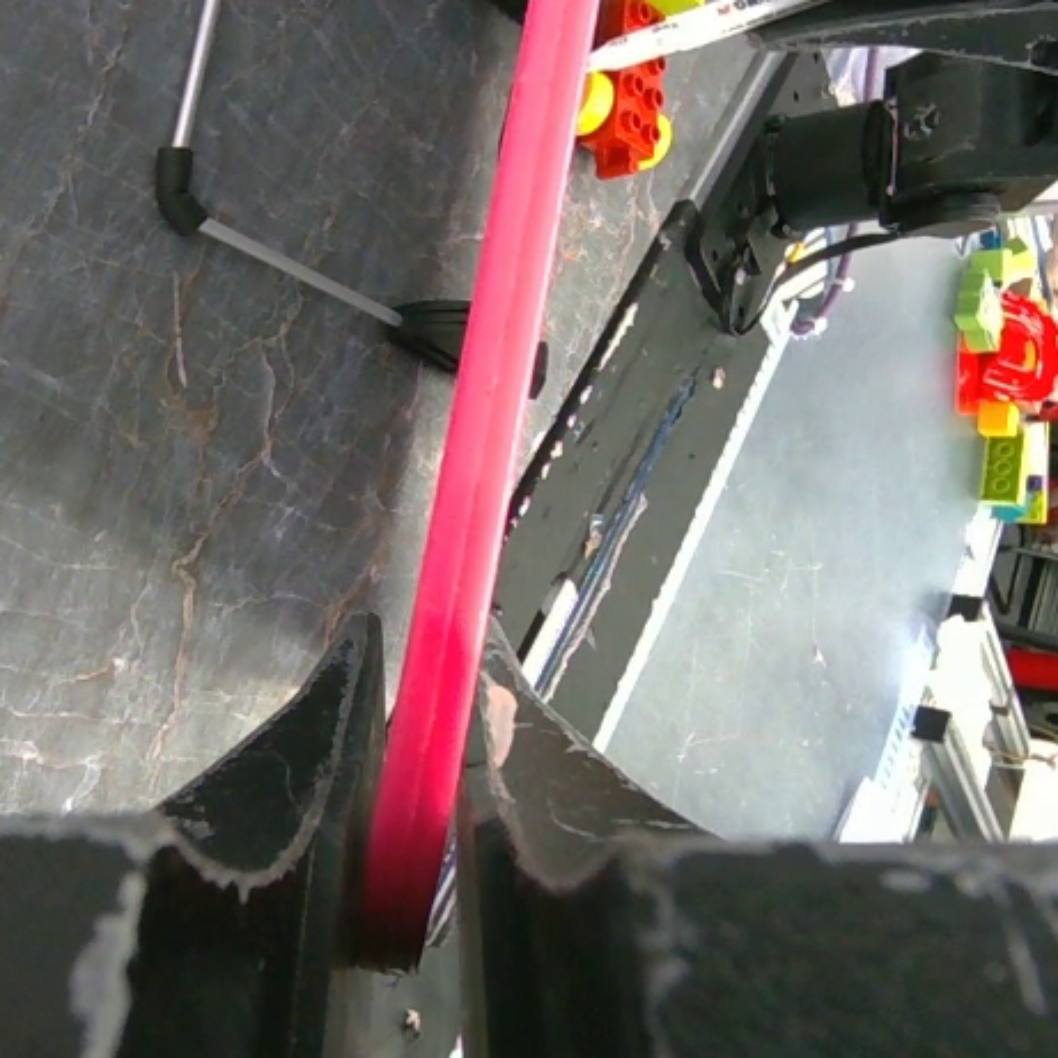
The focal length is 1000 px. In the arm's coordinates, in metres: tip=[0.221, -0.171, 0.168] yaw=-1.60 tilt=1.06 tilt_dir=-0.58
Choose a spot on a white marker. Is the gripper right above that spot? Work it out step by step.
White marker: pixel (744, 12)
Spot straight below the gripper: (3, 558)
Offset right in the picture ≈ 0.163 m
Offset up in the picture ≈ 0.153 m
Picture right, in the arm's axes = (cos(yaw), sin(yaw)) = (cos(-1.60), sin(-1.60)) = (-0.029, -1.000)
Picture up, in the arm's axes = (-sin(yaw), cos(yaw)) = (1.000, -0.029)
Move = offset right × picture right + offset up × picture up = 0.163 × (-0.029, -1.000) + 0.153 × (1.000, -0.029) = (0.148, -0.167) m
Target = tip + move = (0.221, -0.171) + (0.148, -0.167) = (0.369, -0.338) m
Distance to move = √(0.148² + (-0.167)²) = 0.223 m
Lined up (within 0.02 m)? 0.223 ≥ 0.02, so no
